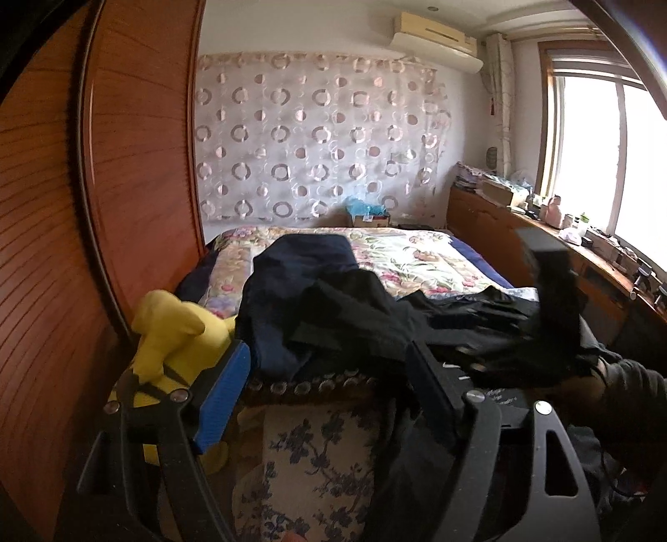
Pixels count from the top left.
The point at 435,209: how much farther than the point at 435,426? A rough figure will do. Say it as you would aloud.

Two hundred two centimetres

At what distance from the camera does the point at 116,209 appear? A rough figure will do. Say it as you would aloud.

Forty-five centimetres

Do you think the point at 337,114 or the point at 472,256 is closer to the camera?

The point at 472,256

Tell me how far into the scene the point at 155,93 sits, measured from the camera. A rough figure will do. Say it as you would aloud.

Fifty centimetres

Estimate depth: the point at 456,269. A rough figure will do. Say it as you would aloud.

One hundred nine centimetres

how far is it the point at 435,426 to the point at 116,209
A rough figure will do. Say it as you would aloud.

Seventy centimetres

